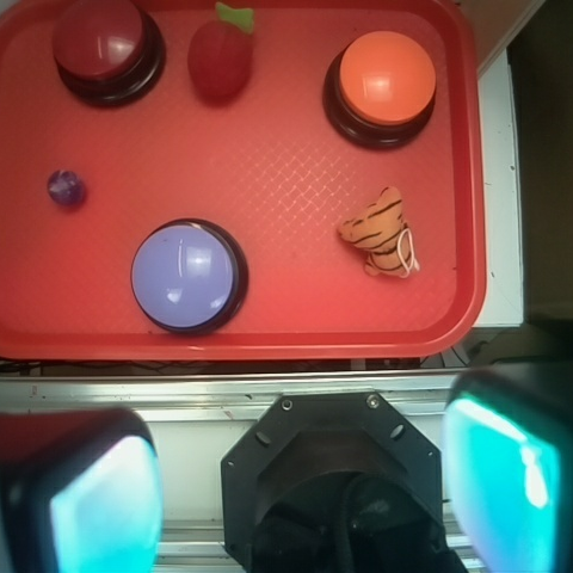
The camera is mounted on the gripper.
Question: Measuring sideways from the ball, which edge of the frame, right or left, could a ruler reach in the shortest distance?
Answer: Left.

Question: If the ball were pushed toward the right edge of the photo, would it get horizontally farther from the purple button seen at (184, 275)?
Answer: No.

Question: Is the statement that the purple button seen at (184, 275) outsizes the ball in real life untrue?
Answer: No.

